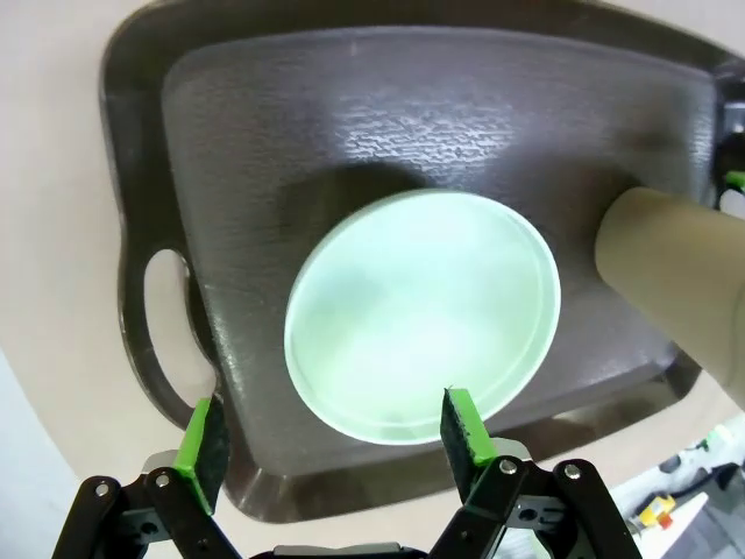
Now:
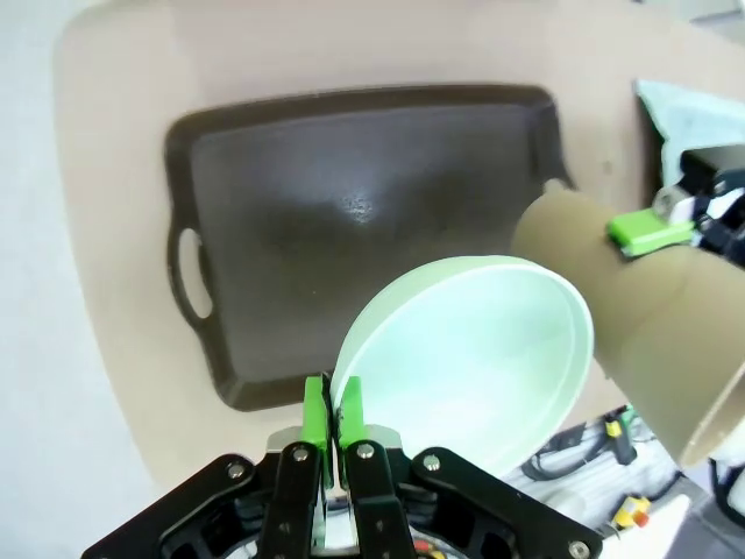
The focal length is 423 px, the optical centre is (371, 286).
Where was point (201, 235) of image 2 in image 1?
[189, 259]
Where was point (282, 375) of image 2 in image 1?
[330, 461]
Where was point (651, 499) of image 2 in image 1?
[674, 496]
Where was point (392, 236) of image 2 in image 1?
hidden
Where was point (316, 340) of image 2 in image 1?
hidden
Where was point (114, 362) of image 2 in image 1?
[68, 439]
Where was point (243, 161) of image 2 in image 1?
[274, 107]
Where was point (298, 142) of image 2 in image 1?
[392, 75]
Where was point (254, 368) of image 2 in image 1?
[286, 455]
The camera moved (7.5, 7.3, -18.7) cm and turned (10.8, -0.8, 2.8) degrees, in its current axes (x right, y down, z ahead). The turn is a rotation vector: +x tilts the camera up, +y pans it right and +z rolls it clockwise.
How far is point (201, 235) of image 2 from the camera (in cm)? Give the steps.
In image 1: (189, 259)
Lens distortion: too large to triangulate
Depth by eye ≈ 37.5 cm
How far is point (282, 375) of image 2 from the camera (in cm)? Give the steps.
In image 1: (330, 461)
Lens distortion: too large to triangulate
Depth by eye ≈ 42.4 cm
